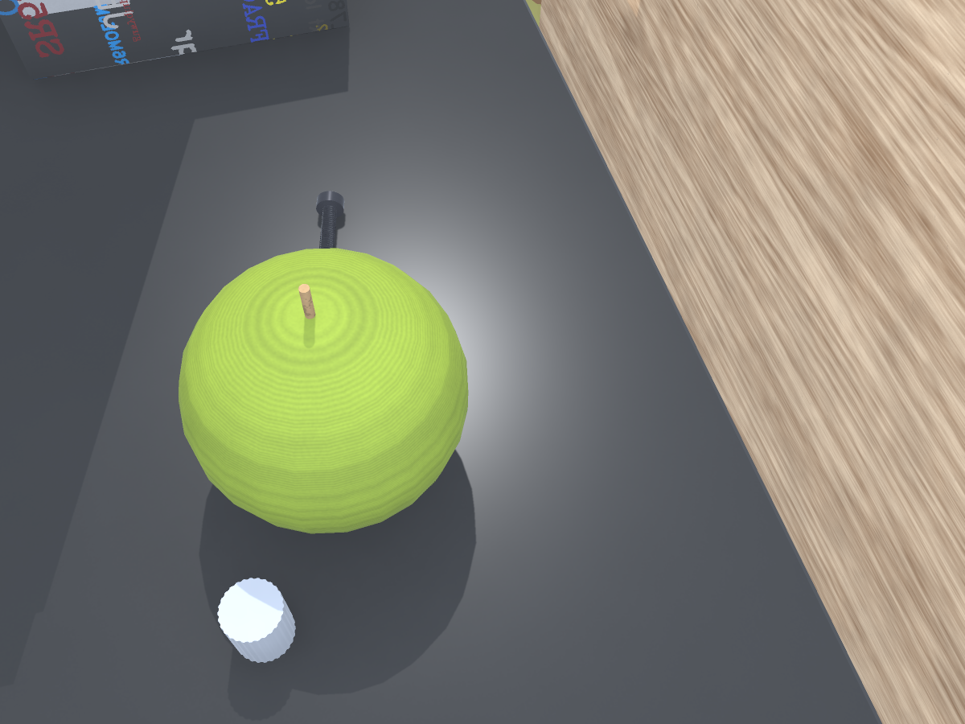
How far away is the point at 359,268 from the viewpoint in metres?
0.220

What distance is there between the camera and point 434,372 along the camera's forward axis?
214 millimetres

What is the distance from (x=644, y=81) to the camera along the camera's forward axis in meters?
1.143

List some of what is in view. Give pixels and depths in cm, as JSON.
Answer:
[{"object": "bolt", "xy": [329, 213], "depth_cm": 30.5}]

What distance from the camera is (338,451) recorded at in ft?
0.665

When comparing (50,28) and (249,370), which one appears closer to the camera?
(249,370)

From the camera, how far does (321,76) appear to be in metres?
0.352

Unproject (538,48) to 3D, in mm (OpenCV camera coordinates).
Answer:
(23, -128, 365)

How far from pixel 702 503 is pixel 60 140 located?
262mm

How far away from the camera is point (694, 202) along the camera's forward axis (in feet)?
3.547

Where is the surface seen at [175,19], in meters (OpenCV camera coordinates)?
(-0.118, -0.132, 0.342)

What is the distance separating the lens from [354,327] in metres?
0.207

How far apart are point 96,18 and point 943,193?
23.44 inches

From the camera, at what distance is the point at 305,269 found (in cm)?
21.7

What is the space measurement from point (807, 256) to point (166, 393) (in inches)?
28.82

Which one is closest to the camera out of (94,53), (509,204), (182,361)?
(182,361)

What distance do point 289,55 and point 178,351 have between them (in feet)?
0.470

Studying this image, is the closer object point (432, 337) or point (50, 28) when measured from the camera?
point (432, 337)
